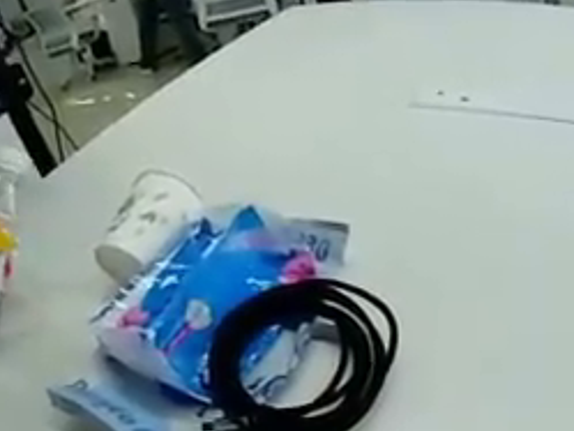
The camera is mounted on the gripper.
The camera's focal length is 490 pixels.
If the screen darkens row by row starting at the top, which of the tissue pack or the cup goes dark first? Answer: The cup.
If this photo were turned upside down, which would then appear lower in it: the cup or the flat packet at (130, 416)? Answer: The cup.
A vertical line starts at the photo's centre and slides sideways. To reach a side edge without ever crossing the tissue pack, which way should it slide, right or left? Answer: Right.
